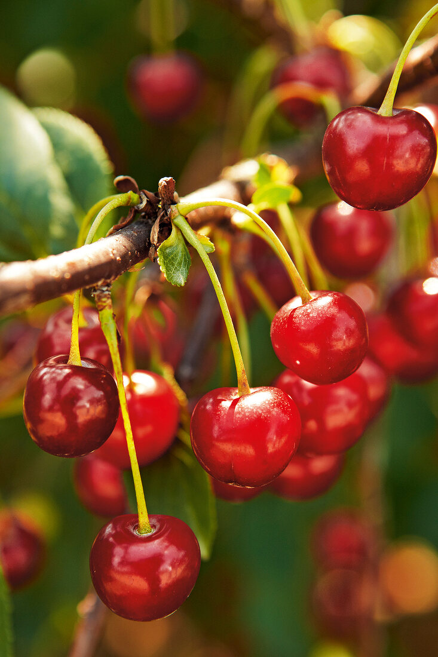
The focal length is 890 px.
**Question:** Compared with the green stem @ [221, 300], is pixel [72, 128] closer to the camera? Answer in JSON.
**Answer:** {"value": false}

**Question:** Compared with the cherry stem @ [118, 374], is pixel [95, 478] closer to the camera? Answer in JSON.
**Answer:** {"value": false}

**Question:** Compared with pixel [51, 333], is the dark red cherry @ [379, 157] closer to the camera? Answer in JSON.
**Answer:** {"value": true}

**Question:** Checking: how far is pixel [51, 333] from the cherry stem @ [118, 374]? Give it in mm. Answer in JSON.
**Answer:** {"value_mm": 30}

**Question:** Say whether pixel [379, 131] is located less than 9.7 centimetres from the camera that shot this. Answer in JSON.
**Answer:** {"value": false}

